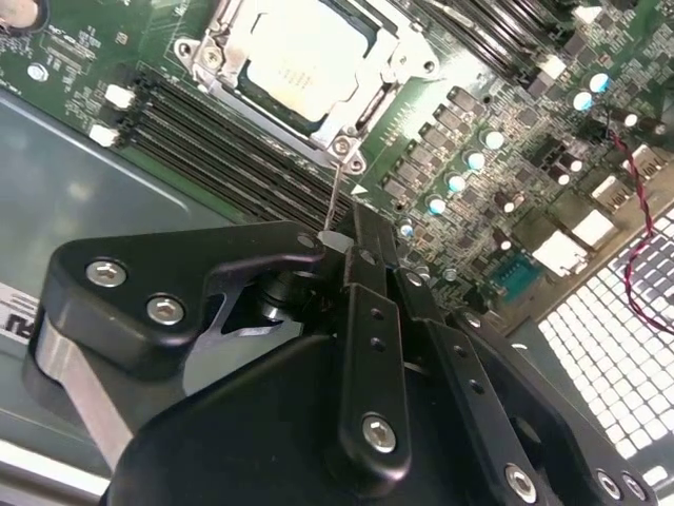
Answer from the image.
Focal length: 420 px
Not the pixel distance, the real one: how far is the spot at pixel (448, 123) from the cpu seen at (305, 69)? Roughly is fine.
Approx. 3 inches.
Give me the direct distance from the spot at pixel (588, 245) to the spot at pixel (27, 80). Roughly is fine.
Approx. 11 inches.
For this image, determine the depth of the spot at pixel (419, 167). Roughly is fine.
Approx. 8 inches.
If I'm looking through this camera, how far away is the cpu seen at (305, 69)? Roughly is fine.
Approx. 7 inches.
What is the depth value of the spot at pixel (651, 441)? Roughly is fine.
Approx. 6 inches.
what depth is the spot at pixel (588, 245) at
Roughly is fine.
Approx. 8 inches.
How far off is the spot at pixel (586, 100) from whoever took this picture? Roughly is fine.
Approx. 7 inches.
